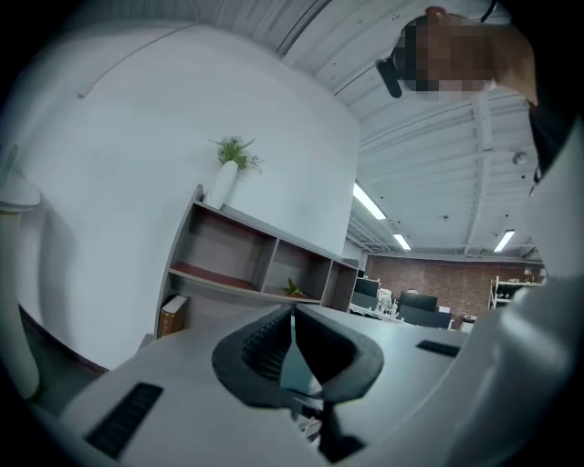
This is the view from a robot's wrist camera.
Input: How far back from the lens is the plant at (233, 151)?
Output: The camera is 46.1 centimetres from the plant at (233, 151).
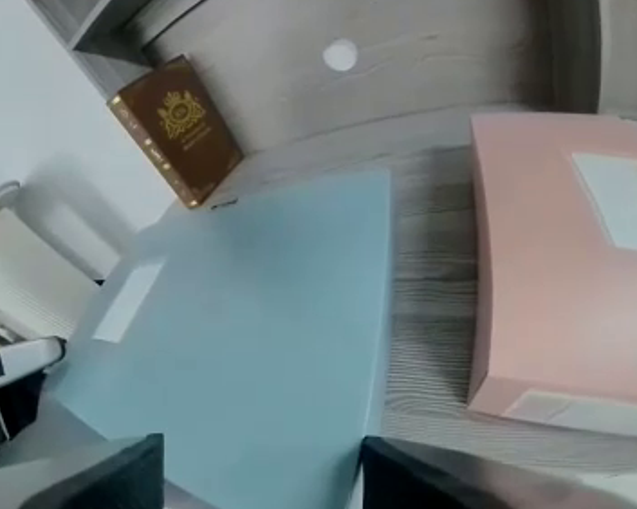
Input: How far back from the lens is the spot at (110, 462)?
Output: The camera is 4.2 centimetres from the spot at (110, 462).
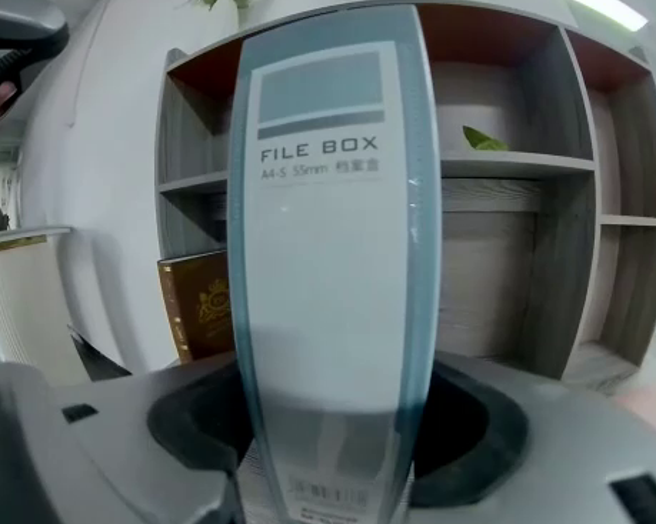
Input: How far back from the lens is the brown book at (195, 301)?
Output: The camera is 31.1 centimetres from the brown book at (195, 301).
